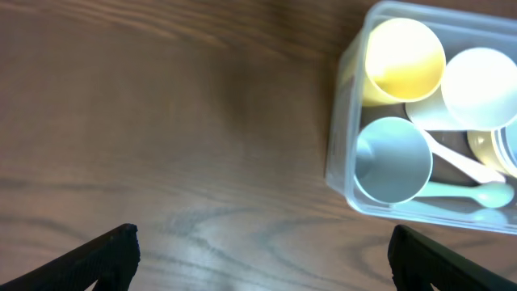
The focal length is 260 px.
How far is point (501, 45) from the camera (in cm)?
24.8
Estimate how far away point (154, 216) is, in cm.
29.8
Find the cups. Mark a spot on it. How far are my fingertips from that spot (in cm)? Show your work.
Where the fingertips would meet: at (257, 238), depth: about 9.5 cm
Cups: at (402, 58), depth: about 26.0 cm
Forward = object depth - fingertip depth = 26.0 - 9.5 = 16.5 cm
Right of the fingertips: about 14.3 cm
Down from the fingertips: about -12.1 cm
Total distance = sqrt(forward^2 + right^2 + down^2) = sqrt(16.5^2 + 14.3^2 + (-12.1)^2) = 25.0 cm
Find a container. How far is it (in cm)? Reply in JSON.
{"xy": [343, 162], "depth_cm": 22.8}
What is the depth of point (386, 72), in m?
0.282
